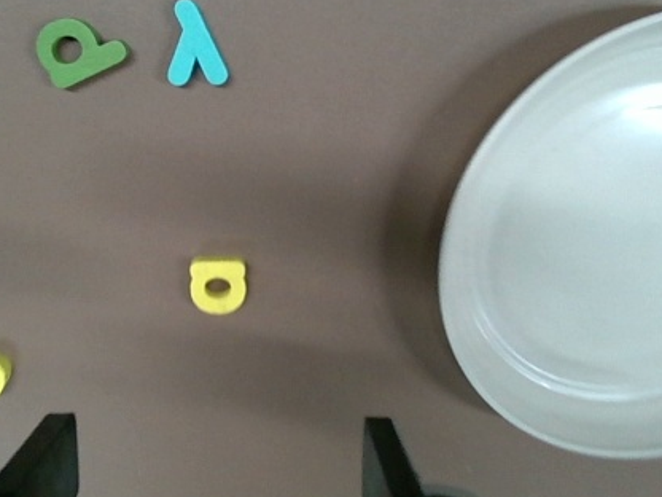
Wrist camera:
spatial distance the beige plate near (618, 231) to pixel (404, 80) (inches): 4.7
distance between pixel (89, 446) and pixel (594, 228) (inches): 10.2
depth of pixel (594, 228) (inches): 11.2
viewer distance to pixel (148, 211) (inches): 10.3
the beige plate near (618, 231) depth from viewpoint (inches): 11.3
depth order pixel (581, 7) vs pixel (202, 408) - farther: pixel (202, 408)
